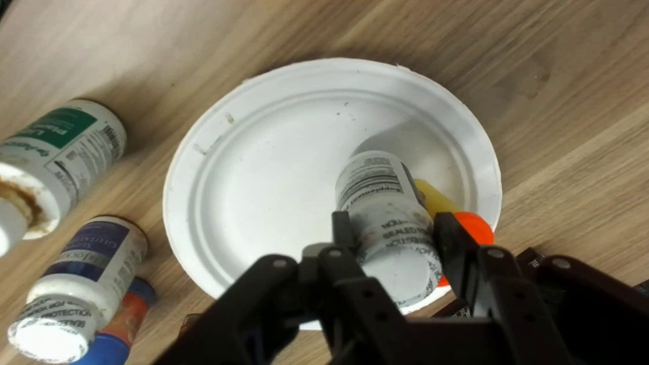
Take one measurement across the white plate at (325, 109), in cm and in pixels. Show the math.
True size ≈ 19.2 cm
Edge pixels: (163, 204), (479, 124)
Size in pixels = √((479 - 163)² + (204 - 124)²) = 326 px
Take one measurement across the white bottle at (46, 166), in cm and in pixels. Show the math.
True size ≈ 4.3 cm
Edge pixels: (23, 129), (72, 207)
Size in pixels = √((72 - 23)² + (207 - 129)²) = 92 px
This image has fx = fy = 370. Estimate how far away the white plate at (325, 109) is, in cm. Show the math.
Distance = focal length × true size / size in pixels = 370 × 19.2 / 326 = 21.8 cm
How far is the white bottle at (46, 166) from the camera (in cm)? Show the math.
Distance = focal length × true size / size in pixels = 370 × 4.3 / 92 = 17.3 cm
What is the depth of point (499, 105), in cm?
22.7
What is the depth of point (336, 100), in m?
0.21
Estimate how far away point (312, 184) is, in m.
0.25
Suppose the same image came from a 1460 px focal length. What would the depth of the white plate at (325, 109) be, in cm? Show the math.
Distance = focal length × true size / size in pixels = 1460 × 19.2 / 326 = 86.0 cm
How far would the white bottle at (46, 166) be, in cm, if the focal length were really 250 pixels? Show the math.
Distance = focal length × true size / size in pixels = 250 × 4.3 / 92 = 11.7 cm
